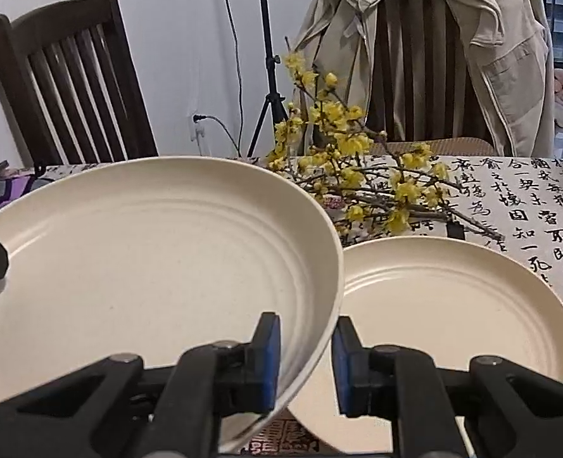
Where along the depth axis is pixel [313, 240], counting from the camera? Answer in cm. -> 18.2cm
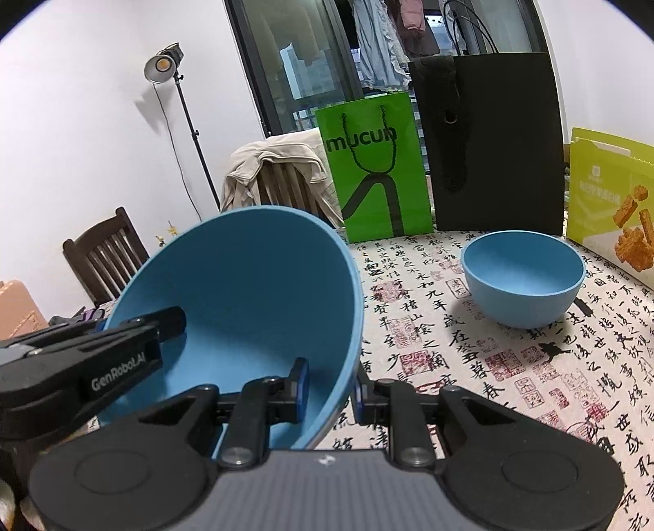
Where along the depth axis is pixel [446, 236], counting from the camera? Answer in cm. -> 53.8cm
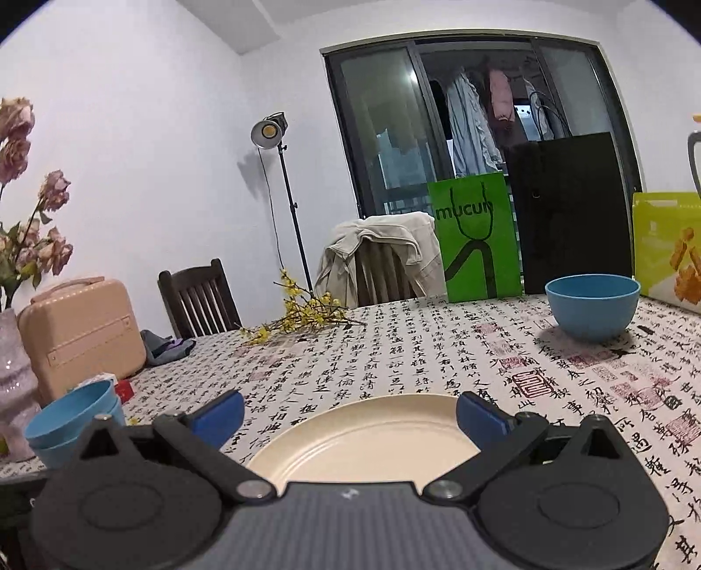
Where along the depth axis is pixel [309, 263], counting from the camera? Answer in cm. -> 205.0cm
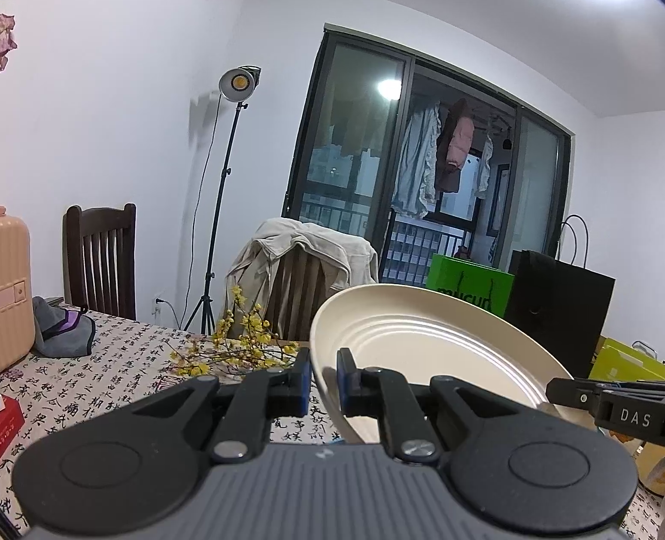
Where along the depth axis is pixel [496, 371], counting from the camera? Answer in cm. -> 21.0cm
